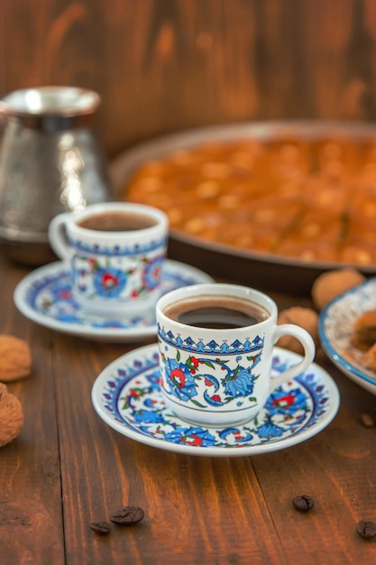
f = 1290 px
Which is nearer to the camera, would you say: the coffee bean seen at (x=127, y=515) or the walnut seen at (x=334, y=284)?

the coffee bean

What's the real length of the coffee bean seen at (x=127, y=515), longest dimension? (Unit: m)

0.015m

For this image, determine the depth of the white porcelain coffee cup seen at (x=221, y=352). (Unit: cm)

60.2cm

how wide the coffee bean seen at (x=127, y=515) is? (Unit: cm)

0.8cm

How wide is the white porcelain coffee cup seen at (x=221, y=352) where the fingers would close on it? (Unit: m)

0.067m

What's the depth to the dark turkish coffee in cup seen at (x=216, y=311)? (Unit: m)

0.636m

